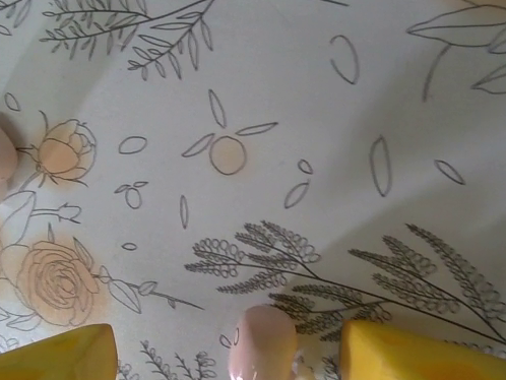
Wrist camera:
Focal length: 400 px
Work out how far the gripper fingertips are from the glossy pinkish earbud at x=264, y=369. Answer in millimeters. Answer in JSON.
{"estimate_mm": 11}

